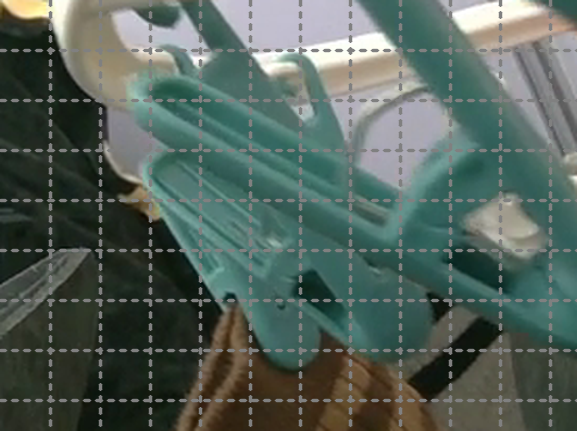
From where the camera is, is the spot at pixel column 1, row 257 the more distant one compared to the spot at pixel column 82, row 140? no
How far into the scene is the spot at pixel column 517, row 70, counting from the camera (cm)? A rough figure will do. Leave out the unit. 89
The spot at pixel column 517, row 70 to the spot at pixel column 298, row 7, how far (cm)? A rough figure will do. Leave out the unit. 23
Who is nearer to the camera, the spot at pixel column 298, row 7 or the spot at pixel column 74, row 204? spot at pixel column 74, row 204
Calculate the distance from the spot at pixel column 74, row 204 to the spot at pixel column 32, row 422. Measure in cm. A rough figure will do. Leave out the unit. 57
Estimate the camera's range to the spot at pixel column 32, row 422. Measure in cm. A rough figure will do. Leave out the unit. 12
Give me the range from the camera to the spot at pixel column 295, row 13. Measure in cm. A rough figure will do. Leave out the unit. 85
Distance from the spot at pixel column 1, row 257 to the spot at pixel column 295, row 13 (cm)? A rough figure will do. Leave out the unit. 47
